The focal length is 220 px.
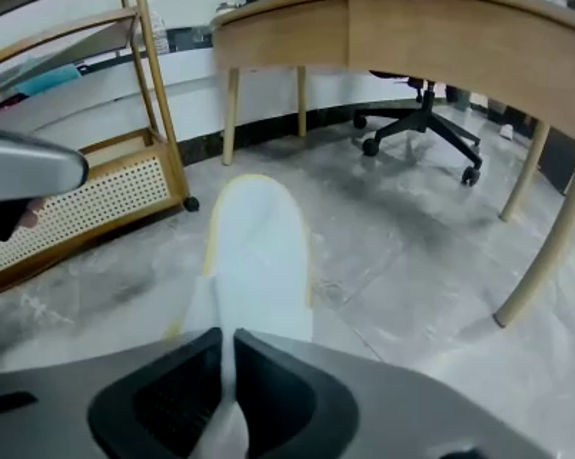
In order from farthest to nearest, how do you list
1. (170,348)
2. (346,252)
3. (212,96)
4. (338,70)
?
(338,70) > (212,96) > (346,252) > (170,348)

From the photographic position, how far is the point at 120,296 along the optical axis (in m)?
0.32

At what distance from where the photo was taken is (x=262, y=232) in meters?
0.16

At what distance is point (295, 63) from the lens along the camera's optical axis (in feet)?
1.23

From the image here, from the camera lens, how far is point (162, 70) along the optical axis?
19.14 inches

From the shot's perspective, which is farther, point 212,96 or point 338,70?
point 338,70

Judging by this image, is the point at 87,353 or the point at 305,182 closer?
the point at 87,353

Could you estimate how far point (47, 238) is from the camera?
0.28 metres

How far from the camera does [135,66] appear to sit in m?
0.43

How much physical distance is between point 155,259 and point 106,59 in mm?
775

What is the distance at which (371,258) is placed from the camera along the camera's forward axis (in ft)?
1.45

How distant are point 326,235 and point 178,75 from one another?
645 mm

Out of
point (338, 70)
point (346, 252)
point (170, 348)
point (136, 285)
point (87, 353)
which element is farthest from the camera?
point (338, 70)

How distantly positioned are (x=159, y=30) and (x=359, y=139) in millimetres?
942

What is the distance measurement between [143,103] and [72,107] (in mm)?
222

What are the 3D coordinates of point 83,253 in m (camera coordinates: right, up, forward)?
(-0.484, -0.065, 0.374)

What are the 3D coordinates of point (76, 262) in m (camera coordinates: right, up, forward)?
(-0.486, -0.085, 0.353)

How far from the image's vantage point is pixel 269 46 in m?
0.38

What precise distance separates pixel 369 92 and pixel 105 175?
1.42 meters

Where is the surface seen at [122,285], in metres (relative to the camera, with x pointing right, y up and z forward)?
(-0.315, -0.115, 0.336)

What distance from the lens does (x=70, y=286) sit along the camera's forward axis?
306 millimetres

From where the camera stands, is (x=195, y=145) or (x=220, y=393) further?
(x=195, y=145)

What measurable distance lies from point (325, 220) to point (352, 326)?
25.4cm
